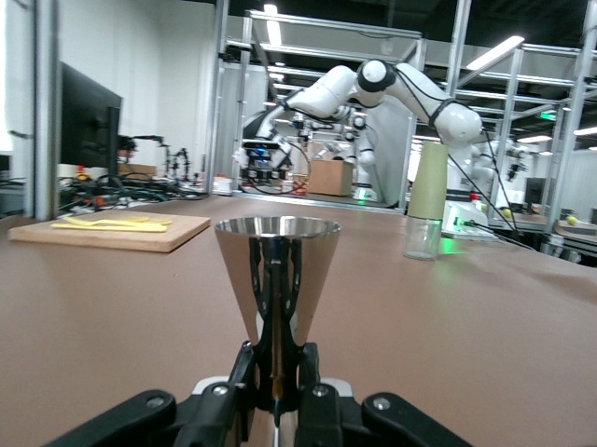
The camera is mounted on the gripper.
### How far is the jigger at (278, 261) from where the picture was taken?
about 11.5 cm

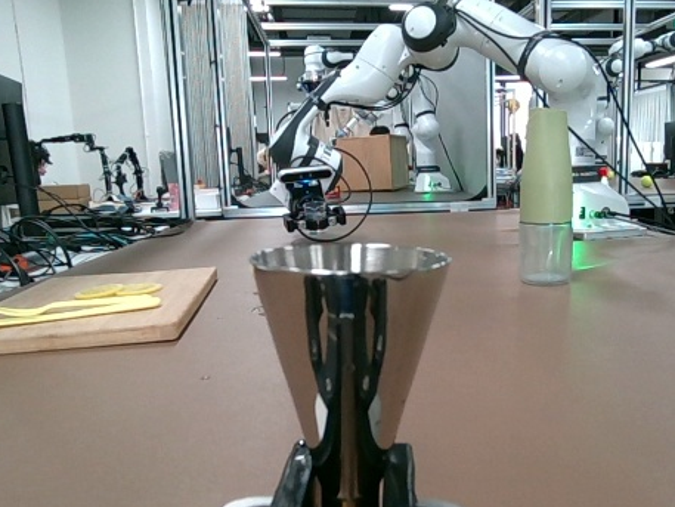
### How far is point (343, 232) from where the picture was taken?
about 146.2 cm

